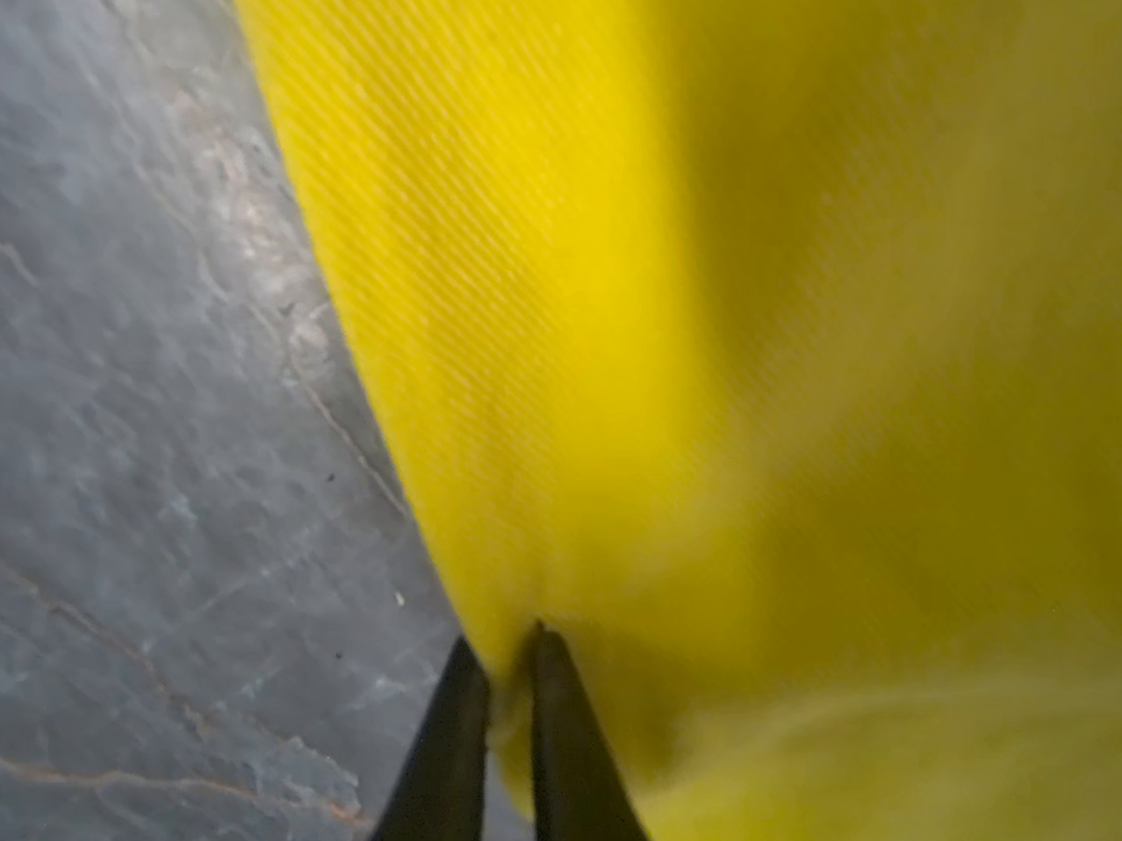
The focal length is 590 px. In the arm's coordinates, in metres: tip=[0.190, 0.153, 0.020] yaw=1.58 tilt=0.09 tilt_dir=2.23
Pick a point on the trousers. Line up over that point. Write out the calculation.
Trousers: pixel (750, 282)
Spot straight below the gripper: (502, 677)
Offset right in the picture ≈ 0.034 m
Offset up in the picture ≈ 0.060 m
Picture right, in the arm's axes = (cos(yaw), sin(yaw)) = (cos(1.58), sin(1.58)) = (-0.009, 1.000)
Picture up, in the arm's axes = (-sin(yaw), cos(yaw)) = (-1.000, -0.009)
Move = offset right × picture right + offset up × picture up = 0.034 × (-0.009, 1.000) + 0.060 × (-1.000, -0.009) = (-0.060, 0.033) m
New position = tip + move = (0.190, 0.153) + (-0.060, 0.033) = (0.130, 0.186) m
Length of the move = √((-0.060)² + 0.033²) = 0.068 m
Lined up before moving (within 0.02 m)? 0.068 ≥ 0.02, so no
